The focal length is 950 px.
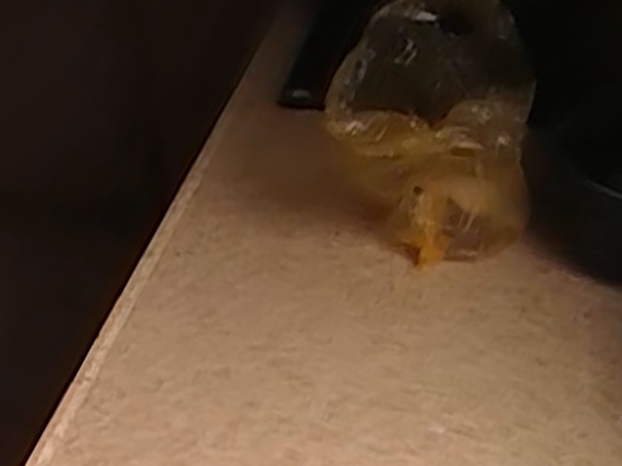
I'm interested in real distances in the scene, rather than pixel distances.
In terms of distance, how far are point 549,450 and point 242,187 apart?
44.7 centimetres

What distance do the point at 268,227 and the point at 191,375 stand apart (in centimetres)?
21.6

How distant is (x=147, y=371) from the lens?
774 mm

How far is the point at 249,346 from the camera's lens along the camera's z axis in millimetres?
800

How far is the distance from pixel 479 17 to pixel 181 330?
15.86 inches

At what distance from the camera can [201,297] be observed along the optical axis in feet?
2.785

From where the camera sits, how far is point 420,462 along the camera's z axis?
689mm

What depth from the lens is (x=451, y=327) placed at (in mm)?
809

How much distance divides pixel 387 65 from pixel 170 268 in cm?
28.4

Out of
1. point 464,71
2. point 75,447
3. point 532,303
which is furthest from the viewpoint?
point 464,71

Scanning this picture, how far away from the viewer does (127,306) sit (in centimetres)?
84.2

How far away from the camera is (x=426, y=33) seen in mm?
912

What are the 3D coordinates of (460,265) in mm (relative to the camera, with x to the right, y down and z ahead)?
(140, 31, 879)

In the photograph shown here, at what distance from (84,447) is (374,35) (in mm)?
454

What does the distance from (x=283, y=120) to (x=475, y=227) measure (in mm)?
301

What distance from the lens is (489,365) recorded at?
76.9cm

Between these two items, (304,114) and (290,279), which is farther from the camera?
(304,114)

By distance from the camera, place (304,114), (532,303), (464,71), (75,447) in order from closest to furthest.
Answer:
(75,447)
(532,303)
(464,71)
(304,114)

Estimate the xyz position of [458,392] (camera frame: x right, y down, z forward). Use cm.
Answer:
(11.6, 12.5, 74.0)

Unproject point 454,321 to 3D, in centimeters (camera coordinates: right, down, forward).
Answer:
(12.4, 7.7, 81.6)

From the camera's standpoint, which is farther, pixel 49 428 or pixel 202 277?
pixel 202 277

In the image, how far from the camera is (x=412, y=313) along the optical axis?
2.721 feet
